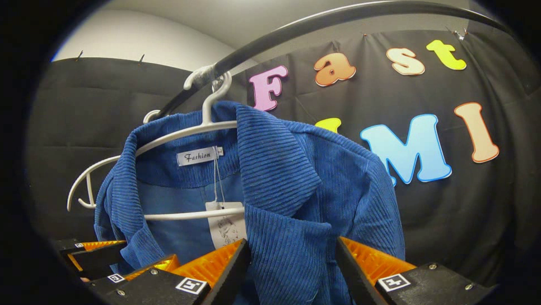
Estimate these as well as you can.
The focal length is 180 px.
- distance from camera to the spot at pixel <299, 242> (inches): 5
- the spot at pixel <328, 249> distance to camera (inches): 6
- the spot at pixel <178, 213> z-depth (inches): 7
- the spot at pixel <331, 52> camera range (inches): 33
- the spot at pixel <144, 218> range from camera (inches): 5
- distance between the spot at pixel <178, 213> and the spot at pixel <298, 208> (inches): 5
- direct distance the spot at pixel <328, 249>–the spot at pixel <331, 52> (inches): 41
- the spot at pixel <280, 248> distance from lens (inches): 5
